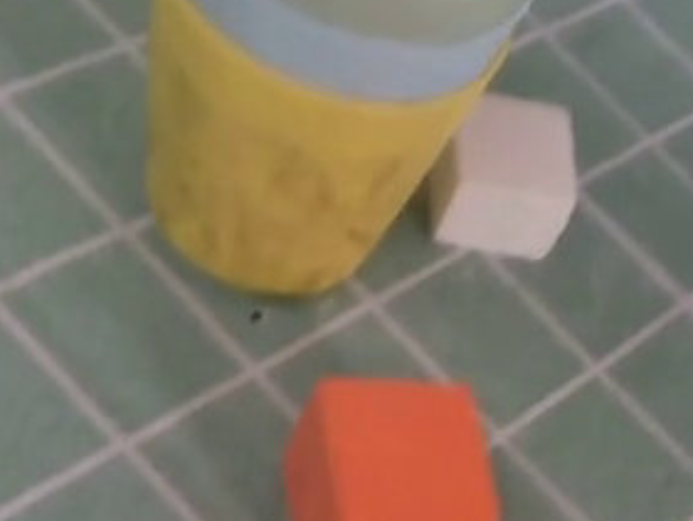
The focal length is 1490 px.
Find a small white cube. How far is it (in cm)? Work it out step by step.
Pixel: (509, 176)
Endpoints: (489, 252), (517, 99)
Apparent size = √((517 - 489)² + (252 - 99)²) = 156 px
True size ≈ 4.1 cm
Distance from the camera = focal length · true size / apparent size = 1490 · 4.1 / 156 = 39.2 cm
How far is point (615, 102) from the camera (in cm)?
45.9
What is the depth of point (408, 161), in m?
0.319
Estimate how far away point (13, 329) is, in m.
0.339
